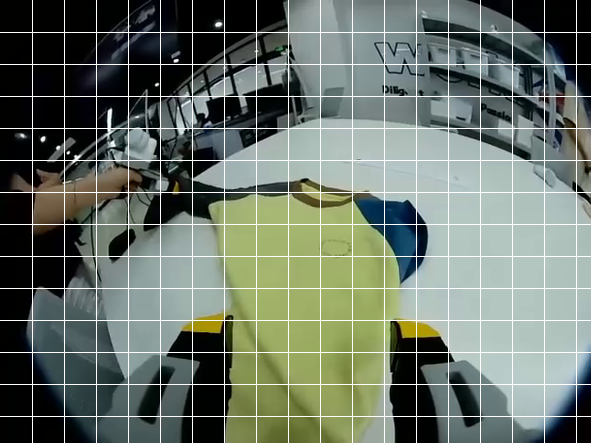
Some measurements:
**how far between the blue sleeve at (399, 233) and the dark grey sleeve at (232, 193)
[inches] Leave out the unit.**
12.8

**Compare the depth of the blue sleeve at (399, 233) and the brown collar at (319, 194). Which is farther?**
brown collar

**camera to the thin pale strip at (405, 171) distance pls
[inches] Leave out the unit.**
14.1

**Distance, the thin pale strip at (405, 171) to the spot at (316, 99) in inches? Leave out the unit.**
88.6

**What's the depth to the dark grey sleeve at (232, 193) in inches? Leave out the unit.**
15.0

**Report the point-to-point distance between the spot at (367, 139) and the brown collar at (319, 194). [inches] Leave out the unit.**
14.7

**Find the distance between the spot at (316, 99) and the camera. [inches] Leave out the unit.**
79.6

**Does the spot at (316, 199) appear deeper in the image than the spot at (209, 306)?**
yes

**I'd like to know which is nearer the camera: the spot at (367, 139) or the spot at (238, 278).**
spot at (238, 278)

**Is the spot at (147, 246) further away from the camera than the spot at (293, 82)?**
no

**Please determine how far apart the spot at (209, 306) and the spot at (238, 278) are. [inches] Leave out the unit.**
2.2

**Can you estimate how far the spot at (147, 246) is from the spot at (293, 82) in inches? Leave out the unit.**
98.3

